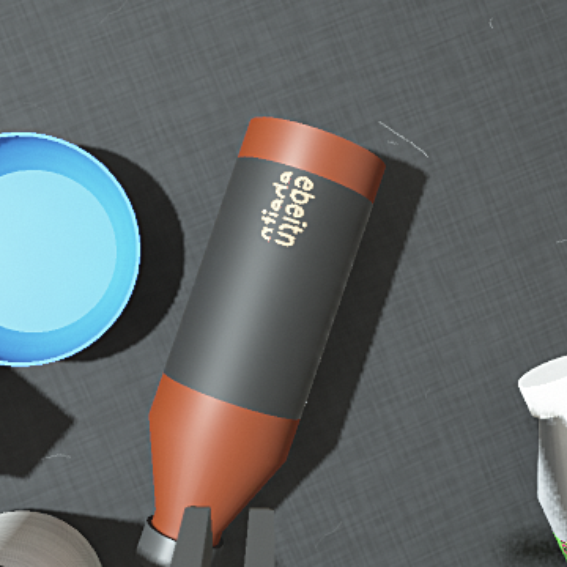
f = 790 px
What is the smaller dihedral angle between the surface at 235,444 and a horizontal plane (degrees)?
11
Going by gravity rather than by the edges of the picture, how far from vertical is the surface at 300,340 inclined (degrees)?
55
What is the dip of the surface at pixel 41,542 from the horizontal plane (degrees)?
90
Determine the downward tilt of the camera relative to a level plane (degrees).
86
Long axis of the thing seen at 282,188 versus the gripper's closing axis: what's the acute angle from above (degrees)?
73
